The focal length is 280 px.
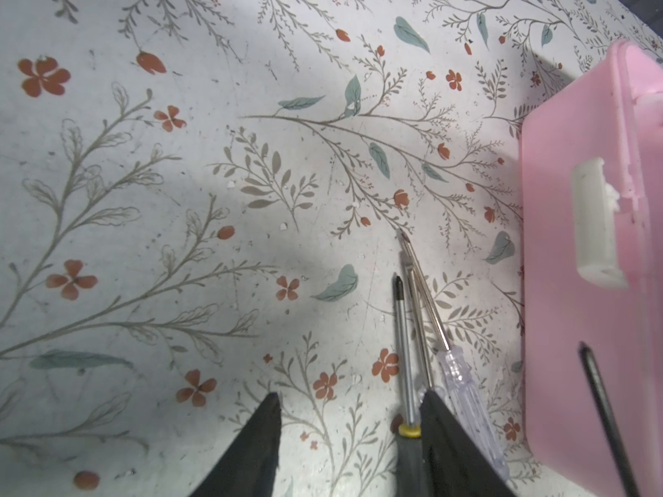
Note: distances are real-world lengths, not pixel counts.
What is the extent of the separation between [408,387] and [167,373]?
0.118 m

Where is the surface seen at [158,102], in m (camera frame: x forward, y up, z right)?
(0.136, 0.064, -0.080)

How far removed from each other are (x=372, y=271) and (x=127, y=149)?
12.9 centimetres

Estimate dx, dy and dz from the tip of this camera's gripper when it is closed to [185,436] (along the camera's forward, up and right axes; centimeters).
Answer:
(2.6, -2.2, -6.6)

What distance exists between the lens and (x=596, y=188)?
116 millimetres

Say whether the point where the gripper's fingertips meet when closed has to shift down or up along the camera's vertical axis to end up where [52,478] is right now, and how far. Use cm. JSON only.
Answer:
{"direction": "down", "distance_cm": 2.5}

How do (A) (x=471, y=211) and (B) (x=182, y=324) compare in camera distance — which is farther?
(A) (x=471, y=211)

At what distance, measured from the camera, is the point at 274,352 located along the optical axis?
13.6 cm

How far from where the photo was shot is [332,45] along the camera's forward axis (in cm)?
17.5

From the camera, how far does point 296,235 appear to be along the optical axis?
0.149 meters

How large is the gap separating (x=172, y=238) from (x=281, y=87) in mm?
96

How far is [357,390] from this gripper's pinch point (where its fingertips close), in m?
0.056

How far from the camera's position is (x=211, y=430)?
0.404 feet

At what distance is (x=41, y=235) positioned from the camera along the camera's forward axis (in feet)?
0.378

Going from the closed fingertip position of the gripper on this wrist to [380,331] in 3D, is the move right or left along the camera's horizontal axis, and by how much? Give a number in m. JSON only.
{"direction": "right", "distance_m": 0.022}

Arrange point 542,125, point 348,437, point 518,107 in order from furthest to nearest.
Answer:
point 518,107, point 542,125, point 348,437

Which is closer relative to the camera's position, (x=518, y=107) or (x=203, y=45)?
(x=203, y=45)

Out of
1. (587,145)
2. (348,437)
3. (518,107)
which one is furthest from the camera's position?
(518,107)

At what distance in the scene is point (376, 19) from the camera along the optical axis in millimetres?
191

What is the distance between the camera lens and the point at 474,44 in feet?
0.736

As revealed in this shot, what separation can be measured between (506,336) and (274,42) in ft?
0.753

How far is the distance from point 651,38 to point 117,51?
0.633 meters

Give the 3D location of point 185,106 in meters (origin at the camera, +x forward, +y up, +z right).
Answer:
(0.140, 0.064, -0.070)

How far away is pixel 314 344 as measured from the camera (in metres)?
0.143

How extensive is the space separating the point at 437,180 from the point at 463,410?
0.138m

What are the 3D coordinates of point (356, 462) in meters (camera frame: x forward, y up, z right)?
(0.140, -0.101, 0.013)

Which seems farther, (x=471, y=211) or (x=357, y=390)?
(x=471, y=211)
